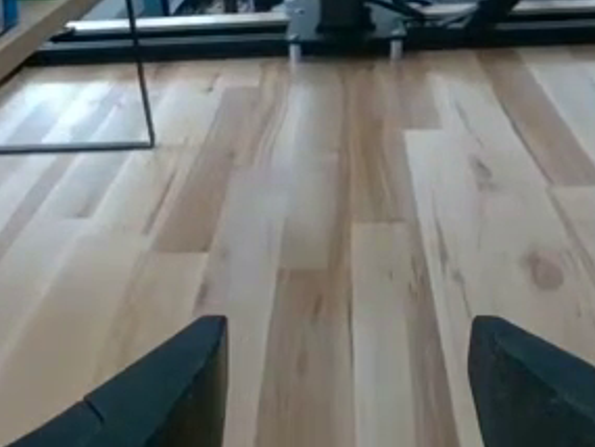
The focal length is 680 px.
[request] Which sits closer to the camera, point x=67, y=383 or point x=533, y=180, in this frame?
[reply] point x=67, y=383
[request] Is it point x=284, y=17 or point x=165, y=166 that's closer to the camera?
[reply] point x=165, y=166
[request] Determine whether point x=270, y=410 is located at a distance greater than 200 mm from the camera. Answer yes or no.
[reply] yes
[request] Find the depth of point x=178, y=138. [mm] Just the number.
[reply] 572
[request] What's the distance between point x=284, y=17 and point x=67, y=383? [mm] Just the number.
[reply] 575
